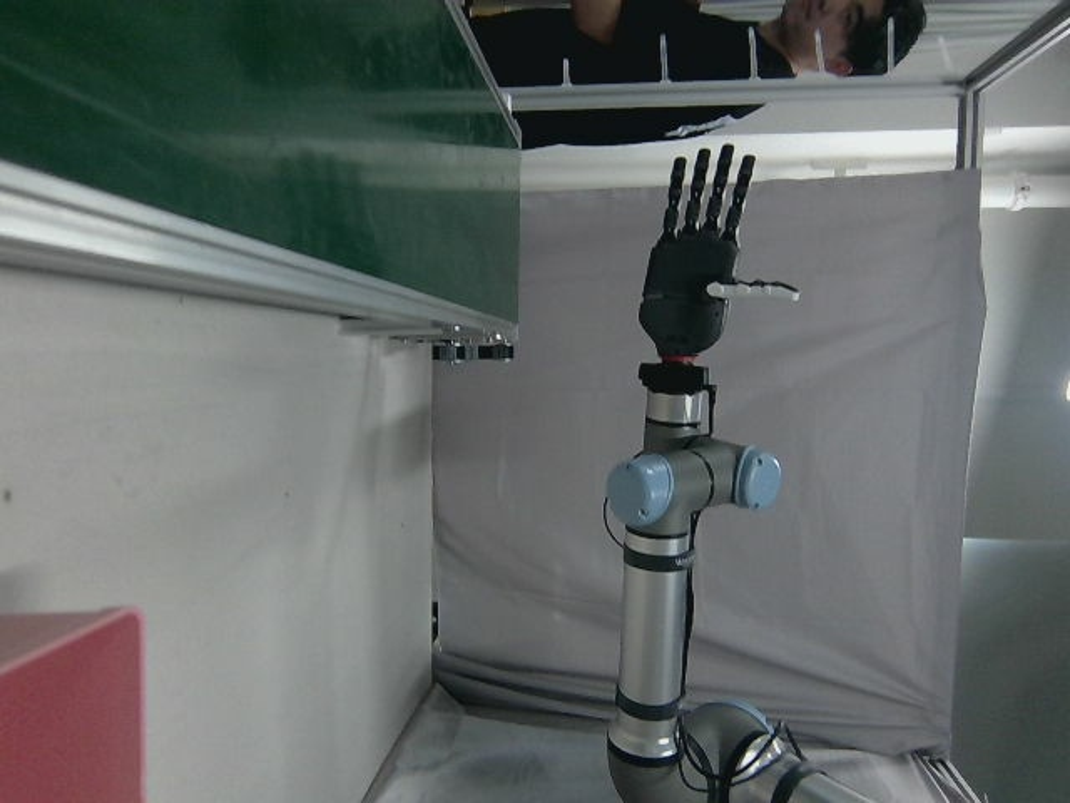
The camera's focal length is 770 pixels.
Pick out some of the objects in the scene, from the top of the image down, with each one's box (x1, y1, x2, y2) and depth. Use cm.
- gray curtain: [433, 172, 985, 754], 136.5 cm
- pink box: [0, 609, 145, 803], 39.7 cm

